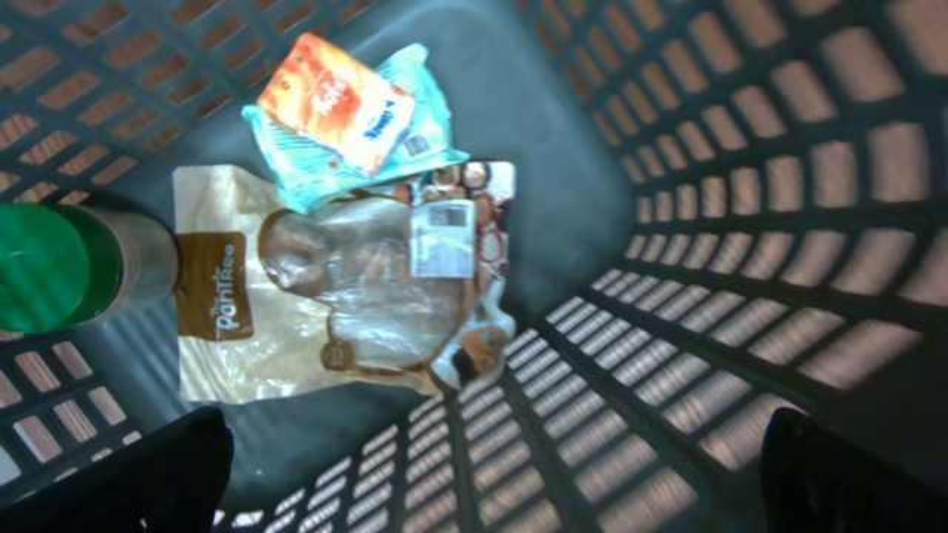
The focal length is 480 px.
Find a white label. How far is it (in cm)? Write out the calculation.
Position in the image: (442, 219)
Edge pixels: (442, 202), (442, 277)
Span in the image = 277 - 202 = 75 px
Actual span ≈ 4.9 cm
Distance = focal length * actual span / span in the image = 480 * 4.9 / 75 = 31.4 cm
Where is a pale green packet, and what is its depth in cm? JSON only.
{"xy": [317, 178], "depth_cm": 30.5}
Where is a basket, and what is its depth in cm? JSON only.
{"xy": [716, 128], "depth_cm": 21.9}
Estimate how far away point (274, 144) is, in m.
0.30
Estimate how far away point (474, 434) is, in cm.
24.0
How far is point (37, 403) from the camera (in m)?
0.27
